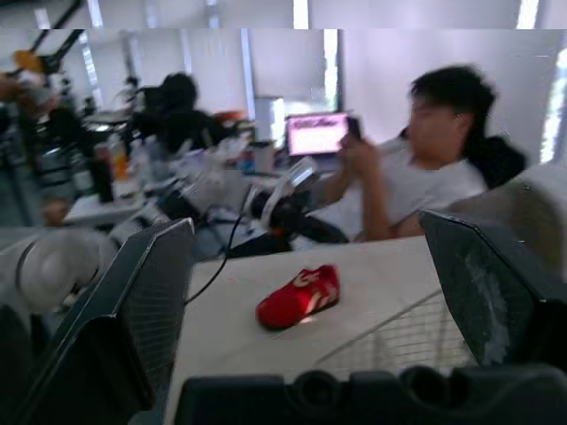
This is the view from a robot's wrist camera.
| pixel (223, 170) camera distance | 52.3 centimeters |
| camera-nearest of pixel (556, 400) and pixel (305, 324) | Pixel (556, 400) |
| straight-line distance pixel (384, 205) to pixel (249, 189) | 48.3 centimeters |
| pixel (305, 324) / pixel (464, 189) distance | 60.8 centimeters |
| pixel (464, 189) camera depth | 90.2 centimeters |
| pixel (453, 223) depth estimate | 8.4 centimeters |
